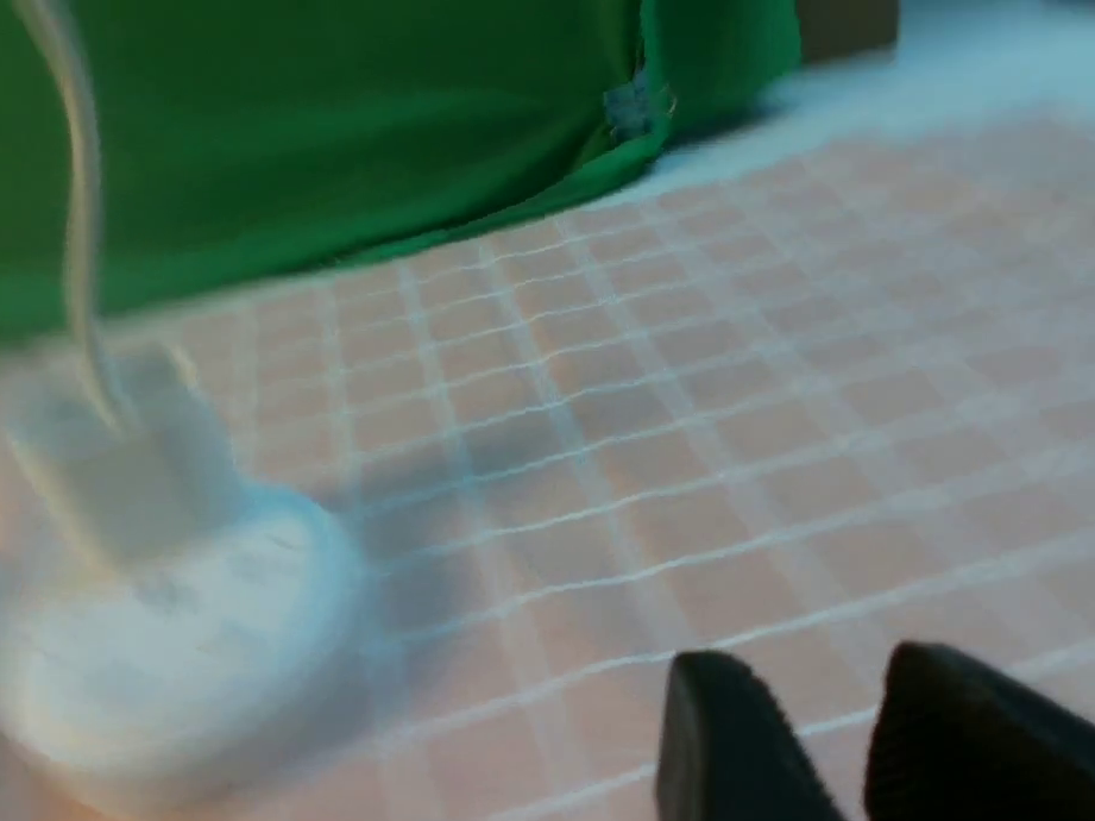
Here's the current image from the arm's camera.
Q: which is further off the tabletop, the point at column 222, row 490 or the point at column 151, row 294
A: The point at column 222, row 490
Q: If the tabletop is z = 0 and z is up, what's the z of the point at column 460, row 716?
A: 0.0 cm
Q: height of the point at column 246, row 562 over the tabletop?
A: 2.8 cm
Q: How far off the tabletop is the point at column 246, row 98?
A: 11.1 cm
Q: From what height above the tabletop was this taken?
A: 25.1 cm
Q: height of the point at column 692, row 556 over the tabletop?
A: 0.0 cm
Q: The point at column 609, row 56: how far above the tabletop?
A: 7.1 cm
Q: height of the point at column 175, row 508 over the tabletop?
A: 4.7 cm
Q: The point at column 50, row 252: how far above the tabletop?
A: 5.6 cm
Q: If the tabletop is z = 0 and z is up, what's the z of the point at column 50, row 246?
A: 6.0 cm
